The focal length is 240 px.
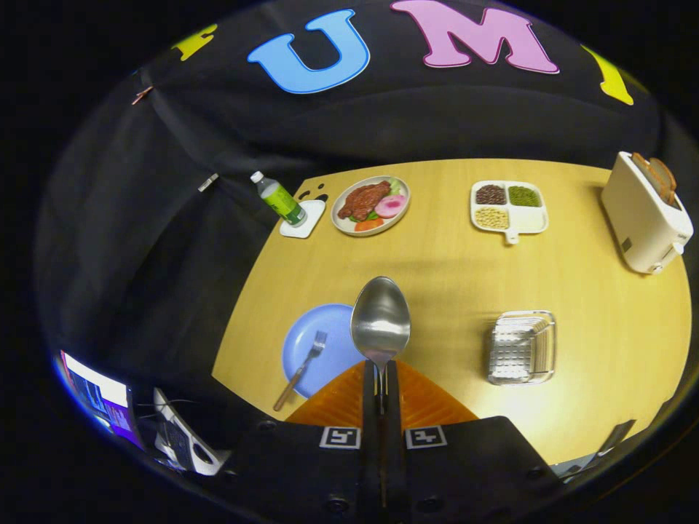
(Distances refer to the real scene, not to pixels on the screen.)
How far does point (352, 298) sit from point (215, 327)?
0.801 metres

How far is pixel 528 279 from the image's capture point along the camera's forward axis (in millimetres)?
307

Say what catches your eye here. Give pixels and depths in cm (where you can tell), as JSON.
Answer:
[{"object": "wooden table", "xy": [603, 319]}, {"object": "wire cutlery holder", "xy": [521, 348]}, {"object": "spoon", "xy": [381, 319]}, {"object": "toaster", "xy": [646, 212]}, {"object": "blue plate", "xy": [309, 343], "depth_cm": 43.5}, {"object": "bottle", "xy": [279, 198], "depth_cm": 59.5}]

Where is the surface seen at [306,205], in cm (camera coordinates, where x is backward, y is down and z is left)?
(-72.8, -20.3, 14.0)

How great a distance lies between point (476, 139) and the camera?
50.2 cm

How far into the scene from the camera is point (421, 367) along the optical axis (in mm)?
322

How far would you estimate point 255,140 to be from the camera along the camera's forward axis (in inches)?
28.91

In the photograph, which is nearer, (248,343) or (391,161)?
(248,343)

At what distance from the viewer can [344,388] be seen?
0.104 m

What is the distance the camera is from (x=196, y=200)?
840mm

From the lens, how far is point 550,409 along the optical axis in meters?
0.174

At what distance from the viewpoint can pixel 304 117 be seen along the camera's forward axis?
23.69 inches

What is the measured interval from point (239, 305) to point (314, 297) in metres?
0.266

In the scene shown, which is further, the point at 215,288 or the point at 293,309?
the point at 215,288

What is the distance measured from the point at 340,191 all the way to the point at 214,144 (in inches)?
24.72

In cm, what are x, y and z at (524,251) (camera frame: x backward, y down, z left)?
(-33.5, -2.5, -30.2)

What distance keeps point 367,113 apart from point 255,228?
0.788 m
